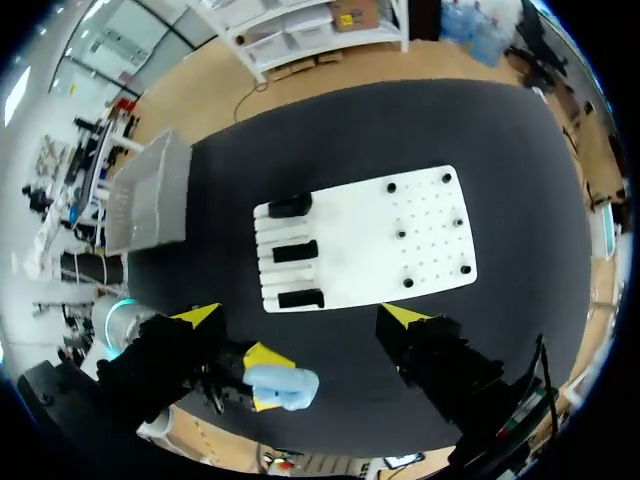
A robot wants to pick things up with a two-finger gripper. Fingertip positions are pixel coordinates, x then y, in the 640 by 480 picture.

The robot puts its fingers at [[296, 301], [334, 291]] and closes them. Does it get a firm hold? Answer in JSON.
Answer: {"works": false, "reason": "finger_hits_object"}

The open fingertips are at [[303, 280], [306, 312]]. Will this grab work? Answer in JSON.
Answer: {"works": true}

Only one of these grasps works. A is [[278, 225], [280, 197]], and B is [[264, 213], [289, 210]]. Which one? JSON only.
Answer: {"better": "A", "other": "finger_hits_object"}

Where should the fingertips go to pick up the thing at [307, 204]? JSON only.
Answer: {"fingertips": [[293, 192], [295, 226]]}

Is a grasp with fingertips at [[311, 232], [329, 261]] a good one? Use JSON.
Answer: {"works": true}

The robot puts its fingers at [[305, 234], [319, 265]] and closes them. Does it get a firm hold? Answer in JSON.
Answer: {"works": true}

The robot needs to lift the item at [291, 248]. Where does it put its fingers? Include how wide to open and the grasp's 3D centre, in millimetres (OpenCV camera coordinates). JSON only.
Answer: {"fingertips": [[297, 237], [302, 268]], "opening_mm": 41, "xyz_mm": [-10, 25, 274]}

